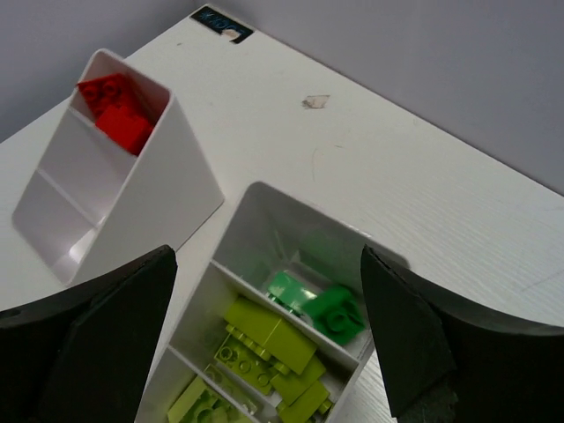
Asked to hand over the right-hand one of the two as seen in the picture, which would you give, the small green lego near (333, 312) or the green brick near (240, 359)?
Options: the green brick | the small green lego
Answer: the small green lego
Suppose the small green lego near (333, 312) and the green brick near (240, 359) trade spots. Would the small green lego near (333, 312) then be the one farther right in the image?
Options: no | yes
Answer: no
